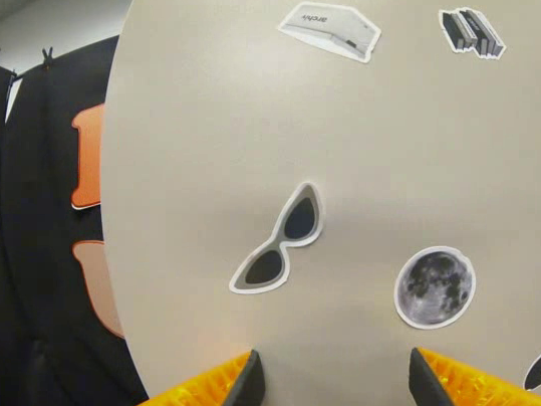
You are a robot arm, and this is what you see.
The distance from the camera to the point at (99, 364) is 78.7 centimetres.
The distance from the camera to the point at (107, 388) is 77.7 centimetres.
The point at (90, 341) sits 79.8 centimetres from the camera.
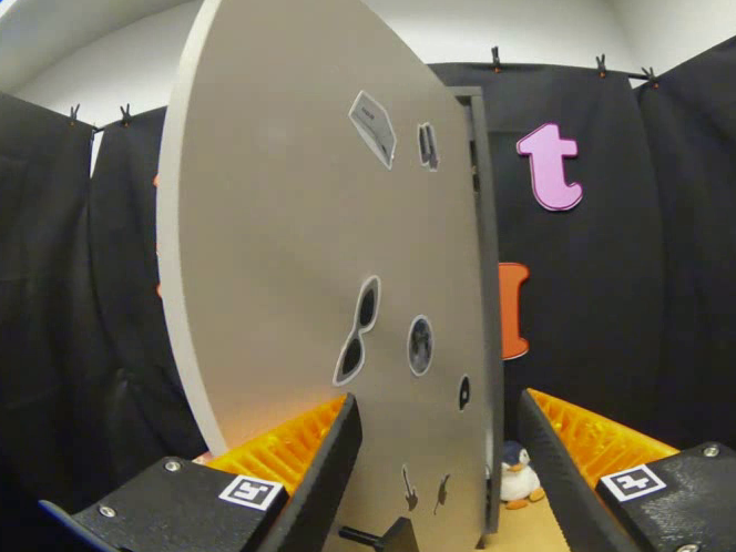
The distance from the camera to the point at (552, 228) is 93.1 centimetres.
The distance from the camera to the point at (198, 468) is 8.1 centimetres.
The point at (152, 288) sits 102.6 centimetres from the camera.
